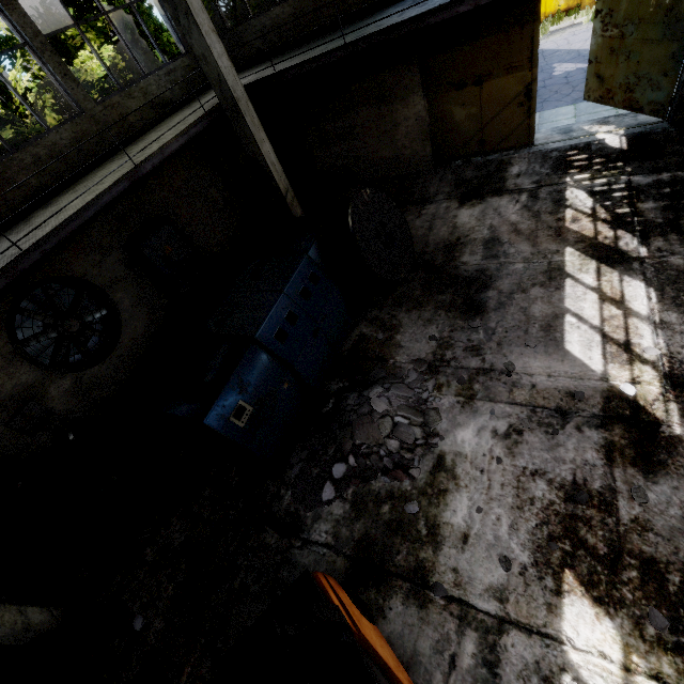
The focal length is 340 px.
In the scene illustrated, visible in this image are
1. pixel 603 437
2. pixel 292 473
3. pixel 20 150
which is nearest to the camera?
pixel 603 437

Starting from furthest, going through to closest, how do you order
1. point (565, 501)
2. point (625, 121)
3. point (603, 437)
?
point (625, 121) → point (603, 437) → point (565, 501)

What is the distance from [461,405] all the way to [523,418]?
89 cm

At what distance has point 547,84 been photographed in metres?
12.8

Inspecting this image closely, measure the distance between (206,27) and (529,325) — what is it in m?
8.75

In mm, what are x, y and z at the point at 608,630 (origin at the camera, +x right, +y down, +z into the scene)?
(2688, 2903, 3447)

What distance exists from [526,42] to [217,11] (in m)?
8.29

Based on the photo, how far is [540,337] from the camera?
5.79 metres

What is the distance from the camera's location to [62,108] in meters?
11.1

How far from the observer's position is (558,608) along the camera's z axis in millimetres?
3668

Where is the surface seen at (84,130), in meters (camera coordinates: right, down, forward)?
(-5.90, -4.85, 7.85)

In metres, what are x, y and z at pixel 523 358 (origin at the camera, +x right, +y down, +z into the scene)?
(2.99, 0.27, 5.65)

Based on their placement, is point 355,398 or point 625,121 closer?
point 355,398

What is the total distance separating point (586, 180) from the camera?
7.95 m

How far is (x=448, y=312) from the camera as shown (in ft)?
22.5

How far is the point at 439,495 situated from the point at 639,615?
7.19 feet

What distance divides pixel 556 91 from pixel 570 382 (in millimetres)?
12597

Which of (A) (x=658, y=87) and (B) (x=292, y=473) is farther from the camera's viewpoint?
(A) (x=658, y=87)

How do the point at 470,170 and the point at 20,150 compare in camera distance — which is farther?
the point at 470,170

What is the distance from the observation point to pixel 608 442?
4.47m

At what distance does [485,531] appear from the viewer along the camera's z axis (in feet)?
14.2

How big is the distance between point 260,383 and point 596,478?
4788 mm

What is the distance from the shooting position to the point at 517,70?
8.54 m
